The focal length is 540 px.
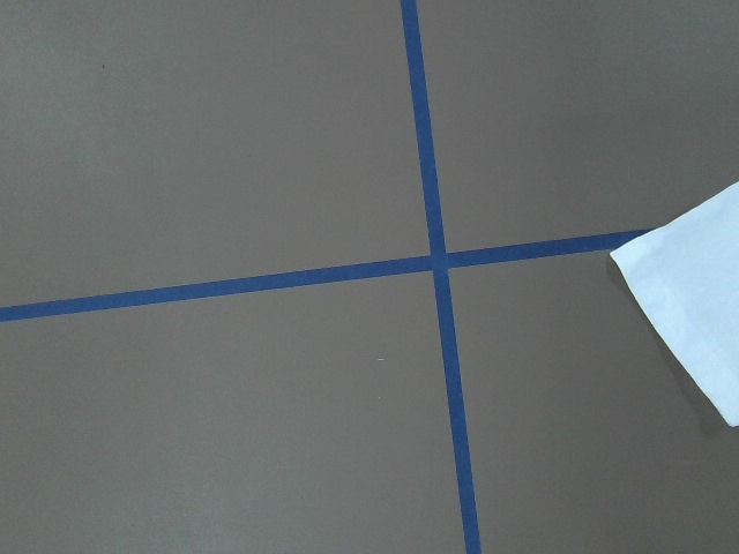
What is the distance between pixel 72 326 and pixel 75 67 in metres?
0.18

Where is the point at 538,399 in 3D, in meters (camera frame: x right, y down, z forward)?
(0.109, 0.077, 0.347)

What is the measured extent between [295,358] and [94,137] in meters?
0.20

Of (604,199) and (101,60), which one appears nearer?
(604,199)

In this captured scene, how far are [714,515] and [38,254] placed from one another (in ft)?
1.57

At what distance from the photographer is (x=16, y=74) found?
1.200 feet

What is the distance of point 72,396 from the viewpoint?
1.221 feet

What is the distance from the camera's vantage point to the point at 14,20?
1.196 feet

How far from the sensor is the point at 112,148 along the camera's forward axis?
1.188ft

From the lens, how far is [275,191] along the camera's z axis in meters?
0.35

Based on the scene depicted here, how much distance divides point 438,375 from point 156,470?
0.671ft

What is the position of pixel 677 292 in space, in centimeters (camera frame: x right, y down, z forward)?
(19.2, 0.8, 33.6)

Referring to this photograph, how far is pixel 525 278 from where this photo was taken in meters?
0.34

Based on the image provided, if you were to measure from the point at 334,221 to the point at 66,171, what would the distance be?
18.7 cm

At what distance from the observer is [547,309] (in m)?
0.34

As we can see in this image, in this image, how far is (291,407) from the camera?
36.0cm

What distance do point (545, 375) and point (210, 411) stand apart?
0.22m

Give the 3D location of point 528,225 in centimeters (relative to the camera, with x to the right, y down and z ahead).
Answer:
(10.1, -3.5, 34.2)

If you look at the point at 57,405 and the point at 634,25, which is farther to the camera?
the point at 57,405

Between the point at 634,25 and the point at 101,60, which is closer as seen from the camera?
the point at 634,25

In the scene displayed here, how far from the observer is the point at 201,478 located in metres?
0.37
